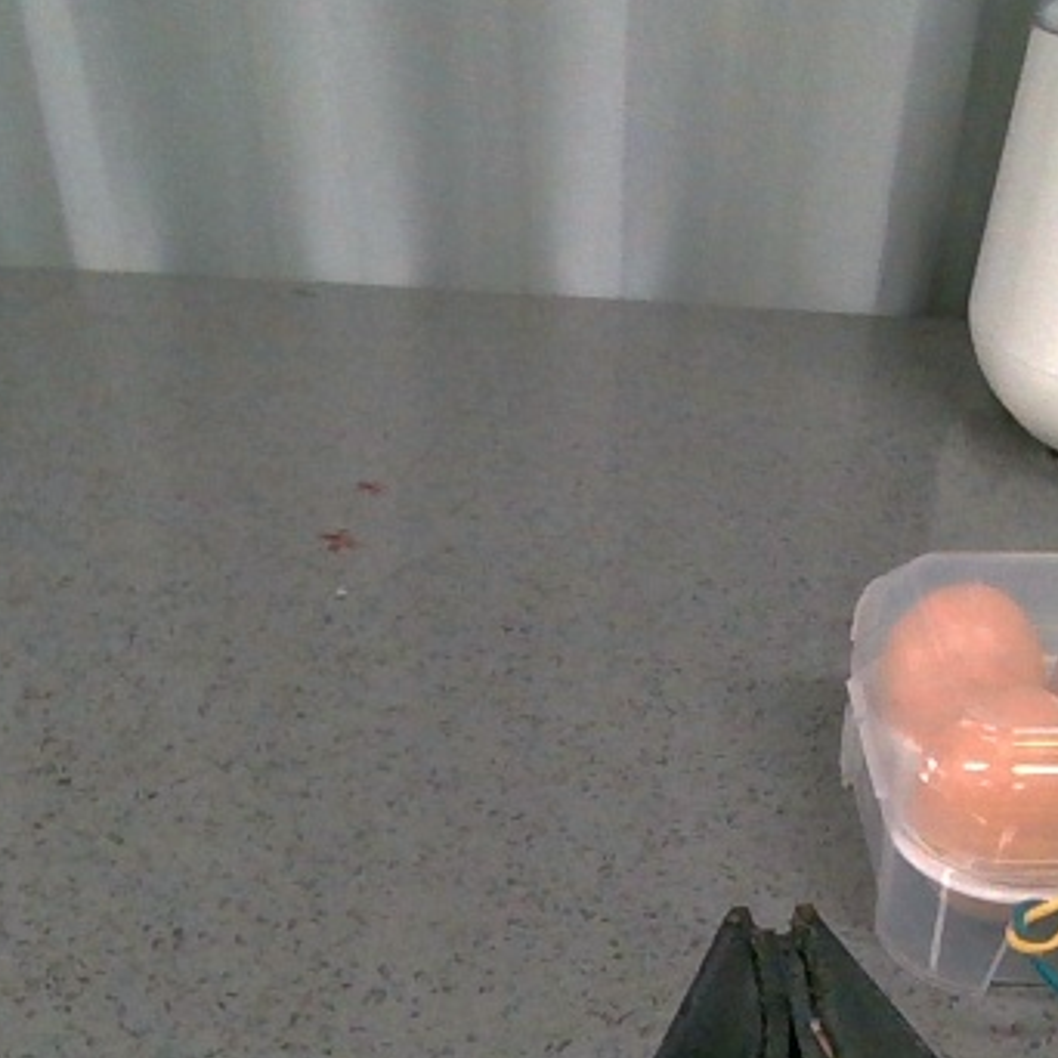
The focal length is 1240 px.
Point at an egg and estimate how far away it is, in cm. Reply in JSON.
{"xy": [963, 641], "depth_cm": 29.3}
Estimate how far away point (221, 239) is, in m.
0.72
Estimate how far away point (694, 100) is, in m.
0.67
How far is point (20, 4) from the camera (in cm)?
65.2
